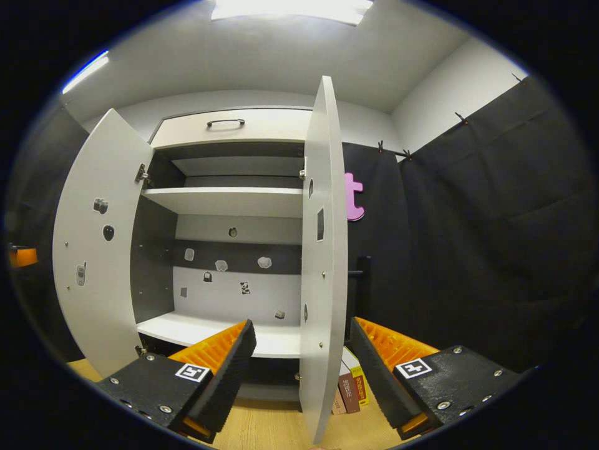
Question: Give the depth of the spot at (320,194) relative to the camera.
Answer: 263 mm

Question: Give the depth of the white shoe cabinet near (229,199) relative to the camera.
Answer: 542 mm

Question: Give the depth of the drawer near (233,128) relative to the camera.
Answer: 504 mm

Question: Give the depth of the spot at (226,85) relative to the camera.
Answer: 1762 mm

